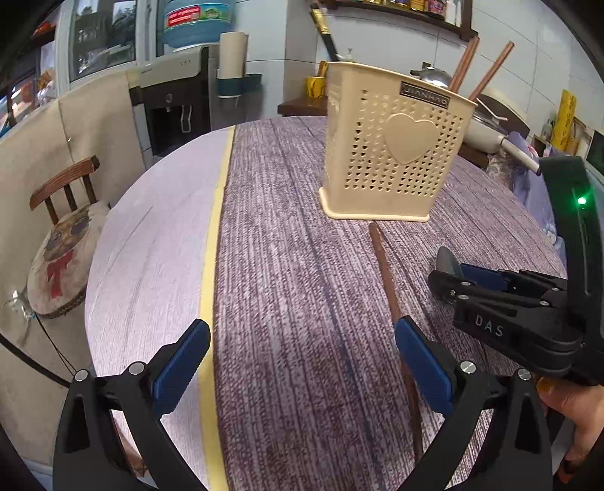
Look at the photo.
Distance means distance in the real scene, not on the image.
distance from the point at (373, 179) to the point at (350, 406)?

My estimate is 0.193 m.

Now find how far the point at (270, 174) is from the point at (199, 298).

approx 0.196 m

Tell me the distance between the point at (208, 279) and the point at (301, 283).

My estimate is 0.075 m.

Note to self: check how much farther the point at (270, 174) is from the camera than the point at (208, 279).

My estimate is 0.121 m.

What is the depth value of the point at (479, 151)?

Looks like 0.588 m.

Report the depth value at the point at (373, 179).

Estimated at 0.209 m.

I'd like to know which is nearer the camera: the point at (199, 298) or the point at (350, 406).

I'd say the point at (350, 406).

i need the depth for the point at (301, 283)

I'd estimate 0.178 m.

